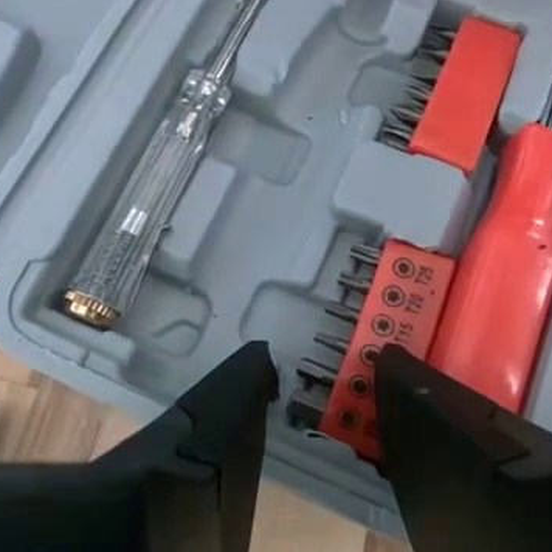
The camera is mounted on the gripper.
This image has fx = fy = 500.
Assuming grippers parked at each side edge of the image and the closer one picks things up, will the left gripper pick up the red bit holder at (410, 295)?
No.

After flipping this image so top swaps with bottom, is the red bit holder at (410, 295) on the right or left?
Right.

